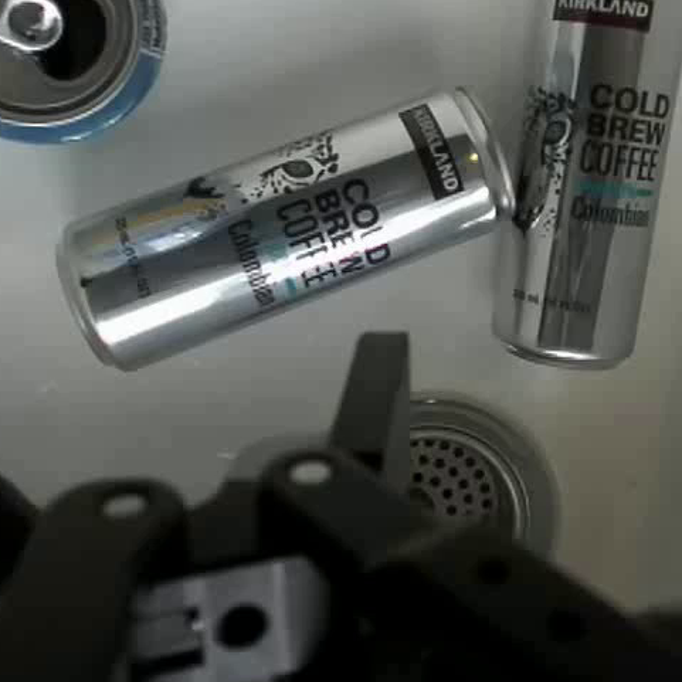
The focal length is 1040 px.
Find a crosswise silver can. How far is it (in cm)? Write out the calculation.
Position in the image: (287, 226)
Edge pixels: (71, 308), (497, 149)
Span in pixels = √((497 − 71)² + (308 − 149)²) = 455 px
True span ≈ 15.8 cm
Depth = focal length × true span ÷ span in pixels = 1040 × 15.8 ÷ 455 = 36.1 cm
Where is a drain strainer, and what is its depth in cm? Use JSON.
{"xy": [478, 474], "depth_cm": 42.8}
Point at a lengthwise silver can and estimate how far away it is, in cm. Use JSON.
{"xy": [590, 155], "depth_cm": 38.7}
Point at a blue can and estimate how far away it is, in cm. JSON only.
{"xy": [33, 23], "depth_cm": 28.1}
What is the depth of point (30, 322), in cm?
39.1
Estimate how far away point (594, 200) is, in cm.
39.0
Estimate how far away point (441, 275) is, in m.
0.419
